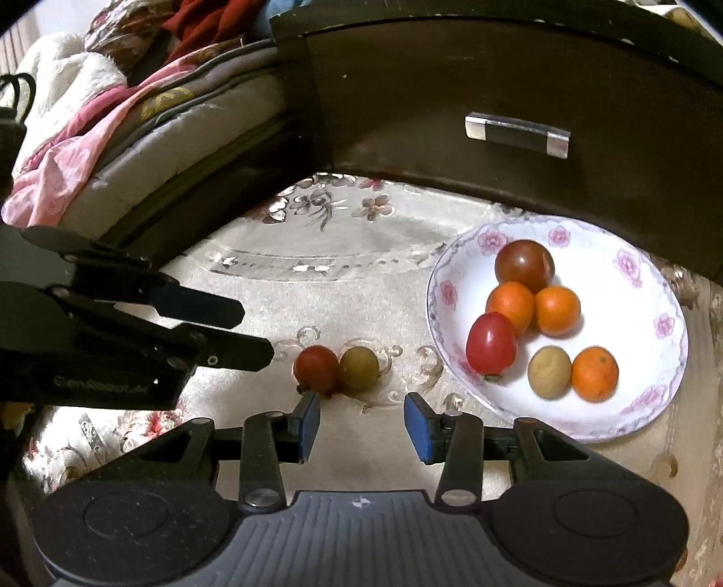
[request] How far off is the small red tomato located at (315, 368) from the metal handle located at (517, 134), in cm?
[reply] I'd say 23.4 cm.
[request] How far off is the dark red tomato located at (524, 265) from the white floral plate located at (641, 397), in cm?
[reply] I'd say 11.1 cm.
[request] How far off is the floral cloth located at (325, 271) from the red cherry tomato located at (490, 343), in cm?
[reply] I'd say 16.1 cm.
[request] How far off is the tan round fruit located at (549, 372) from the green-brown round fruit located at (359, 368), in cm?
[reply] I'd say 10.8 cm.
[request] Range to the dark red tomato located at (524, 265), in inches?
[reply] It's roughly 7.6 in from the lens.
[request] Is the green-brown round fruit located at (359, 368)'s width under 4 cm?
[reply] yep
